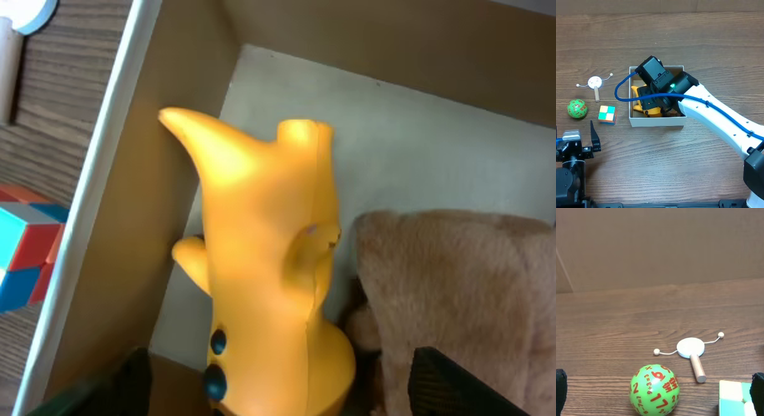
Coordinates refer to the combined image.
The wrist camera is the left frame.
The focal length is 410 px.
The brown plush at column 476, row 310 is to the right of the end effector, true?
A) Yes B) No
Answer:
A)
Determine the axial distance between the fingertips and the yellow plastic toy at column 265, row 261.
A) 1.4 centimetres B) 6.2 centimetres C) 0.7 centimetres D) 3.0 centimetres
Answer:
B)
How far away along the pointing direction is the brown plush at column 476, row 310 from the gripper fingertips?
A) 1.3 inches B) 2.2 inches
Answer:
A)
